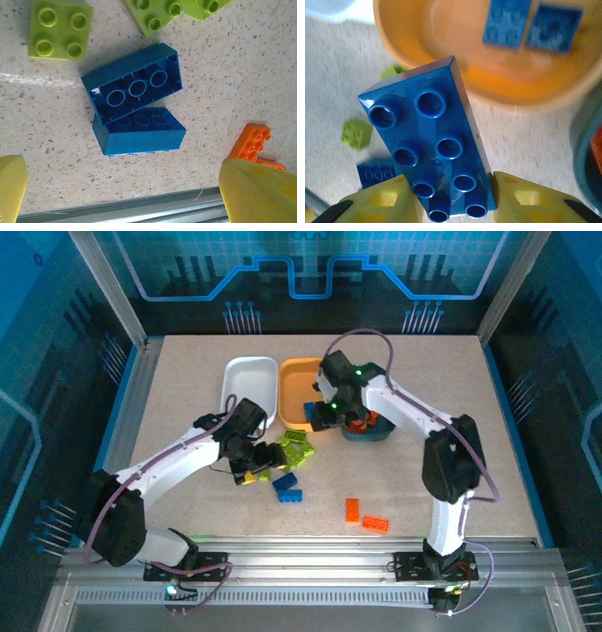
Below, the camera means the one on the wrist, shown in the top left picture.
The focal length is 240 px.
From the tips of the fingers, how far is it to the metal rail located at (125, 214), in cm? ~20.7 centimetres
how far ahead along the gripper direction is the orange lego located at (251, 140)
Give it in cm. ~14.1 centimetres
How should I move, left or right, to get my gripper in line with the orange lego located at (251, 140)? right
